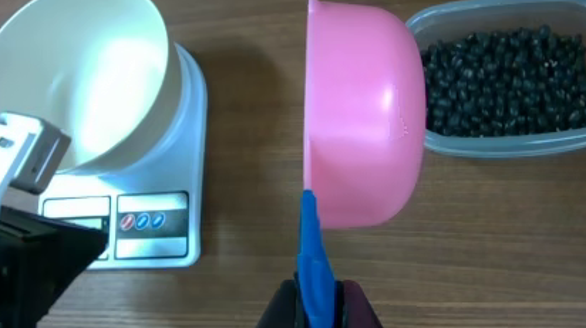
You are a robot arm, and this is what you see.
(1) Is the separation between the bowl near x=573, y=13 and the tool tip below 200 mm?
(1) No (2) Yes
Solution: 1
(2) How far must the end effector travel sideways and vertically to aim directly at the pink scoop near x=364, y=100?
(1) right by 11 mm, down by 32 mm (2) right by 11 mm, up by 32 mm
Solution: 2
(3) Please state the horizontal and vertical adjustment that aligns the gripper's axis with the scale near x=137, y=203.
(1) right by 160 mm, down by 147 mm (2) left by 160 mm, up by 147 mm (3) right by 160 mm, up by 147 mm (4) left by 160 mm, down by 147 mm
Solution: 4
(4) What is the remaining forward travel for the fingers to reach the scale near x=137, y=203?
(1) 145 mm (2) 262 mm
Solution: 2
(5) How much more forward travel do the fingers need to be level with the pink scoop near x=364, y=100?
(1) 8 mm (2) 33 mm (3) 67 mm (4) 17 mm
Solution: 2
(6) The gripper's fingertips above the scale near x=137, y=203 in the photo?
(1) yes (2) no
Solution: 2
